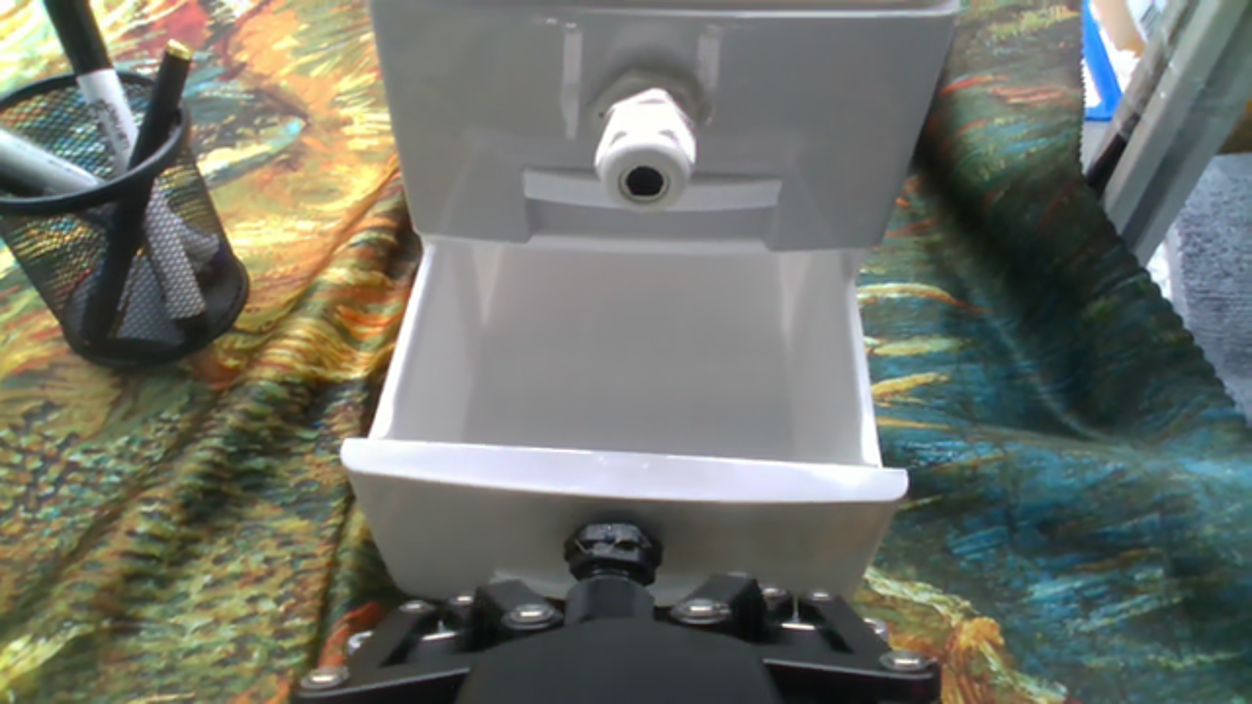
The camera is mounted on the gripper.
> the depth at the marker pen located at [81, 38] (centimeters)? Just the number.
34.7
